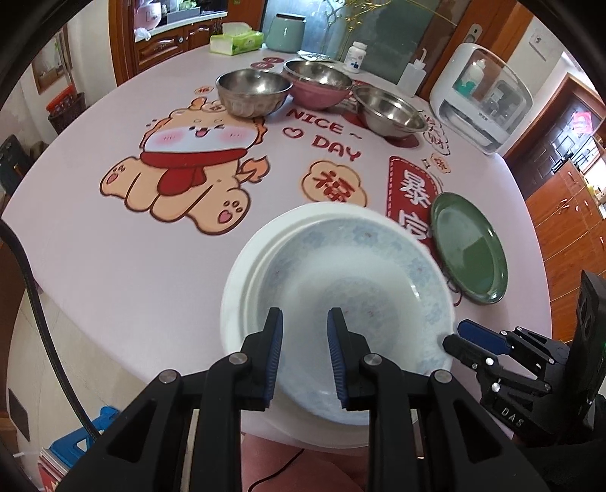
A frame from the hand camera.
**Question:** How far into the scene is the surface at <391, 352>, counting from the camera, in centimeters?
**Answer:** 18.5 centimeters

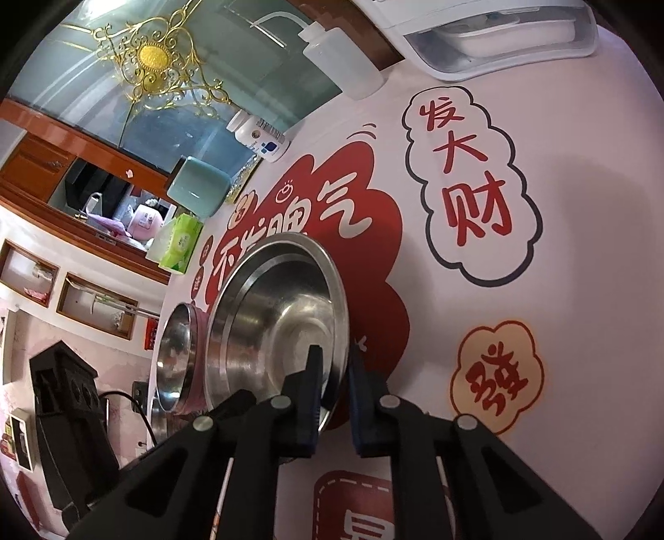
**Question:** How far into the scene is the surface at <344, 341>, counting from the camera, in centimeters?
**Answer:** 10.8 centimeters

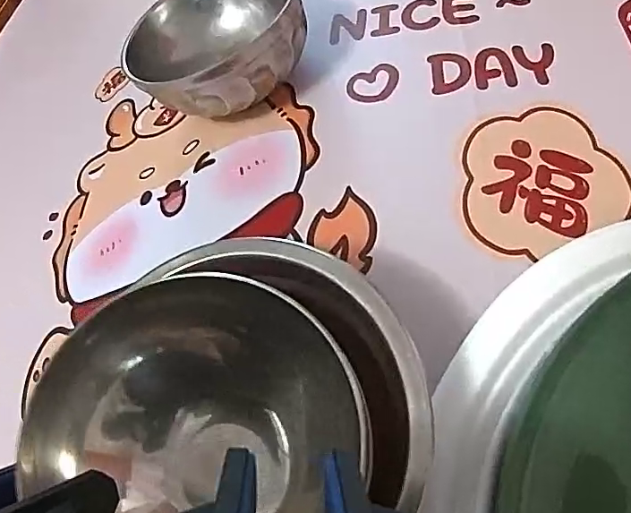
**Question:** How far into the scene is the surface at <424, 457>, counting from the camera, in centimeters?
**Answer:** 15.5 centimeters

